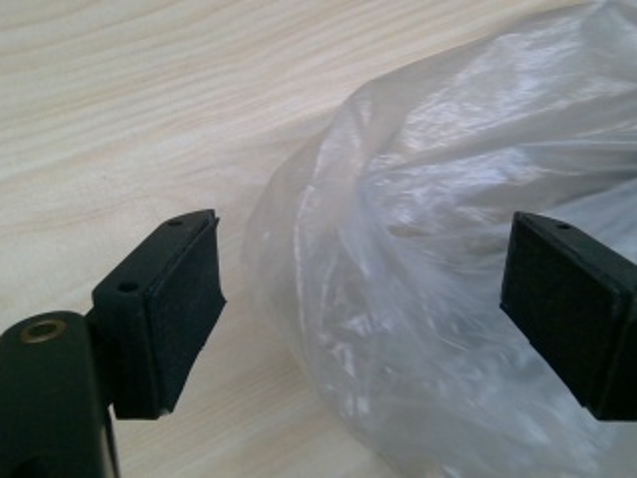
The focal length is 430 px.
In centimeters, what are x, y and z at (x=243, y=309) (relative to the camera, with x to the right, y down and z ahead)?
(-3.4, 3.2, 19.7)

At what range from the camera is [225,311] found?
0.196 m

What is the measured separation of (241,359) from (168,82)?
0.464ft

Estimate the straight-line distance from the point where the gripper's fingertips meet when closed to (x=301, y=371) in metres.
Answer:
0.102

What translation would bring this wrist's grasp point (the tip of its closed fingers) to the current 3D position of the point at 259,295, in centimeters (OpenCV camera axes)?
(-4.0, 2.4, 8.7)

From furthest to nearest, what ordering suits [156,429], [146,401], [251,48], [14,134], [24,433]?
1. [251,48]
2. [14,134]
3. [156,429]
4. [146,401]
5. [24,433]

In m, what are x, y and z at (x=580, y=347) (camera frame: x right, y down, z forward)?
(0.050, 0.021, 0.080)

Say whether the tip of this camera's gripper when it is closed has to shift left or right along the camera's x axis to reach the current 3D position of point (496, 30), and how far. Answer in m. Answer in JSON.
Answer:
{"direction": "right", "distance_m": 0.095}

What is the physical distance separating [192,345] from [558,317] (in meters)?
0.075

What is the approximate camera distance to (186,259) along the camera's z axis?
0.280ft

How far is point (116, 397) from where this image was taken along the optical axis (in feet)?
0.250

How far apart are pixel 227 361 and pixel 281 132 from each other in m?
0.114

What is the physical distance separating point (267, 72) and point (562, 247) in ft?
0.610

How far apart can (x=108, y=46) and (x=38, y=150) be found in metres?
0.063

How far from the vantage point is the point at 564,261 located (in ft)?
0.277

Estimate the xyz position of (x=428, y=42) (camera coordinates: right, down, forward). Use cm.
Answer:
(6.5, -11.5, 25.0)

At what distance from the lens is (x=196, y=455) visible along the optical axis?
0.180 m

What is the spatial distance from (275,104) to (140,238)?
0.095 m

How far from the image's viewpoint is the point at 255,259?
20.2 centimetres

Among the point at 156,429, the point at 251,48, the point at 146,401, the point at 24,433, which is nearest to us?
the point at 24,433

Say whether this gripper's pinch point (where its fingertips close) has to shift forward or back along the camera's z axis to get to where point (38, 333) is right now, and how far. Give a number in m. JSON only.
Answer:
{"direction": "back", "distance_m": 0.040}

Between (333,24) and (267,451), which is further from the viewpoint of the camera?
(333,24)

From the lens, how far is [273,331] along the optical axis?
0.196 metres

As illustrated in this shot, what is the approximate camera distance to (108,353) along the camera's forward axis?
0.074 m

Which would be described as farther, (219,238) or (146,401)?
(219,238)

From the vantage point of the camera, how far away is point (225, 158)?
21.4 cm

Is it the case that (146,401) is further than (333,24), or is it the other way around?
(333,24)
